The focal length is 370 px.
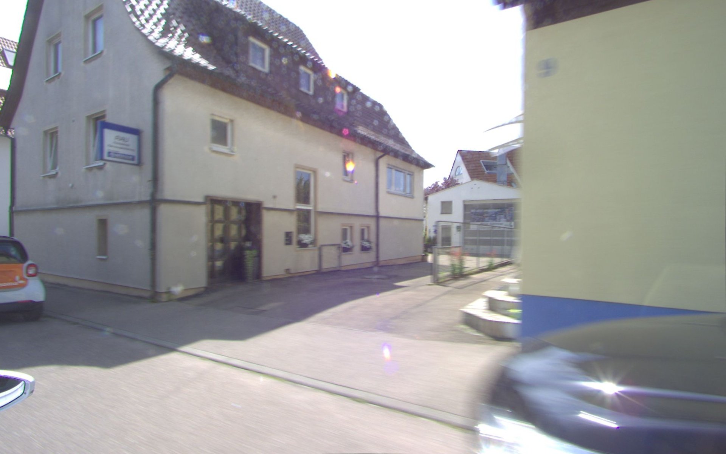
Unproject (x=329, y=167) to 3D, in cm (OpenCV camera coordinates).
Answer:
(-119, -224, 1297)

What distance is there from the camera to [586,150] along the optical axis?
3987mm

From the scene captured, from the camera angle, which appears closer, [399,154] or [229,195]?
[229,195]

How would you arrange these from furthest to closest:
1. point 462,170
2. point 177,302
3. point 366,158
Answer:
point 462,170, point 366,158, point 177,302

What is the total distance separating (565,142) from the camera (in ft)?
13.4

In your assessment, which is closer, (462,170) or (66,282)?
(66,282)

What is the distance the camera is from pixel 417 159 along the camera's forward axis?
17999mm

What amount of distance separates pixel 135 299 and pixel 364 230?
29.2 feet

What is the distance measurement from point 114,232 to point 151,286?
2.03m

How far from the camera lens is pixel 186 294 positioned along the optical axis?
848 cm

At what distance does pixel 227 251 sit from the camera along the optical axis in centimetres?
975

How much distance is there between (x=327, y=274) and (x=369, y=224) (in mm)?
3566

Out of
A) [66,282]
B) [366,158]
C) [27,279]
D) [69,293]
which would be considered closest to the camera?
[27,279]

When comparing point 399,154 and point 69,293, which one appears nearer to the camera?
point 69,293

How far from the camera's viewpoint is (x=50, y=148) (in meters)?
11.3

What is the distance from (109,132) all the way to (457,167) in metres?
49.7

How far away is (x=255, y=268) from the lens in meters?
10.0

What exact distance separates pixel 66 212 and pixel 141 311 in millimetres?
5580

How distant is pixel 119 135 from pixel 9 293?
3522mm

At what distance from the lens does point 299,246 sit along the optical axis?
38.8ft

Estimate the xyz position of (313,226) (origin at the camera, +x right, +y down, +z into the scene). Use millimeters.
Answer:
(-1667, -242, 12386)

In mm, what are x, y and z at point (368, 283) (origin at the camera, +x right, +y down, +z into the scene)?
(130, 1357, 10554)

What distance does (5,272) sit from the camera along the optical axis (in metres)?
6.42
